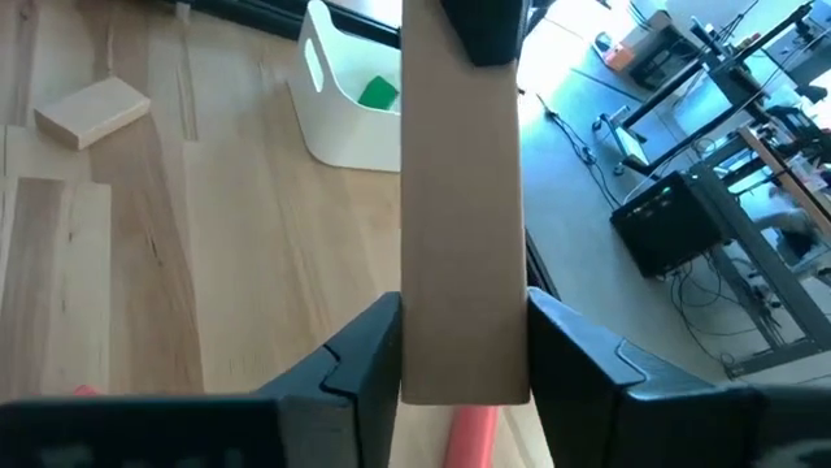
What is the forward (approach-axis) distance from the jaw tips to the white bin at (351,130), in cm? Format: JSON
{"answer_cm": 27.7}
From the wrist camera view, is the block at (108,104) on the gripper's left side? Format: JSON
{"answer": true}
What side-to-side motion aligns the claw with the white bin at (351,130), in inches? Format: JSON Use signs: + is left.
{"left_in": 2.9}
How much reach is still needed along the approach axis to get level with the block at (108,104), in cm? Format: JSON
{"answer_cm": 21.2}
